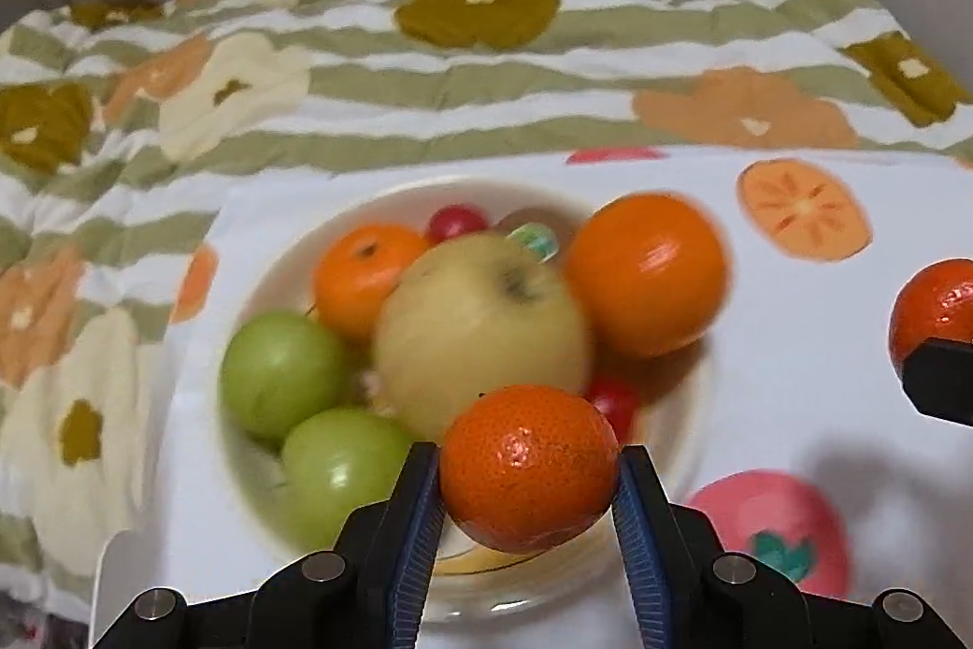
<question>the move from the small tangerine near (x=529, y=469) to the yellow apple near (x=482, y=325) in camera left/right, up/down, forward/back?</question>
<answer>Left by 13 millimetres / up by 25 millimetres / forward by 59 millimetres</answer>
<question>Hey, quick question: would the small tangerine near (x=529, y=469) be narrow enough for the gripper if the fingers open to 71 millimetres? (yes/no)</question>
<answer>Yes</answer>
